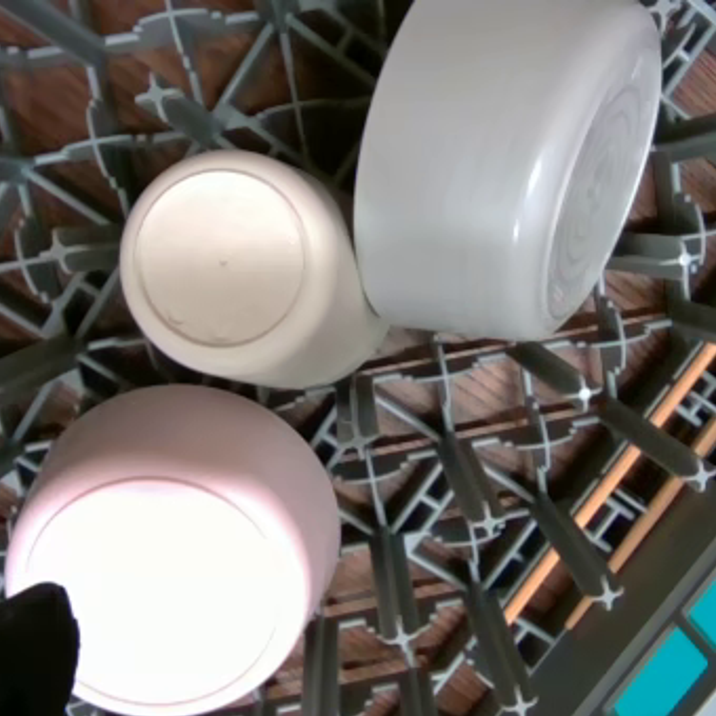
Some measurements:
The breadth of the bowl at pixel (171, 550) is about 9.8 centimeters.
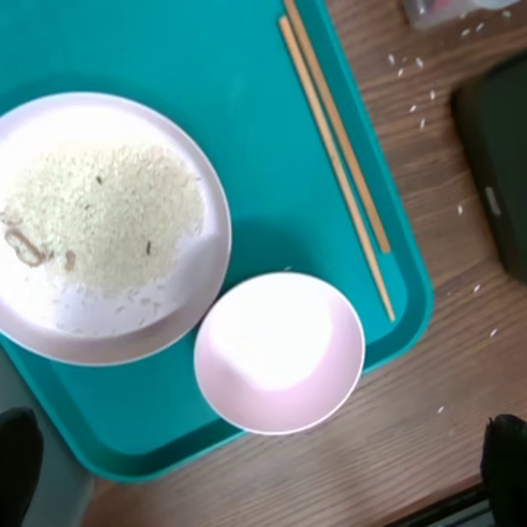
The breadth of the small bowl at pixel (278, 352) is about 11.8 centimeters.
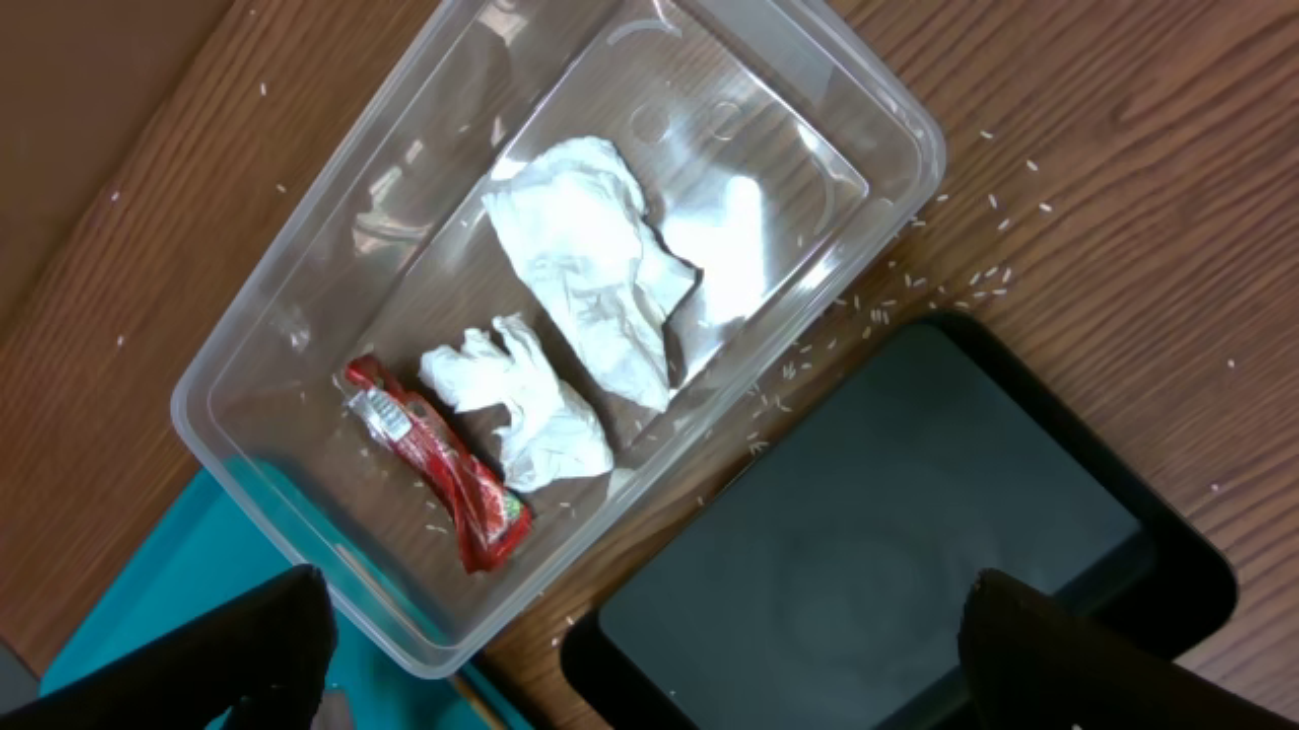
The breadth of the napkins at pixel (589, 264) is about 6.6 centimeters.
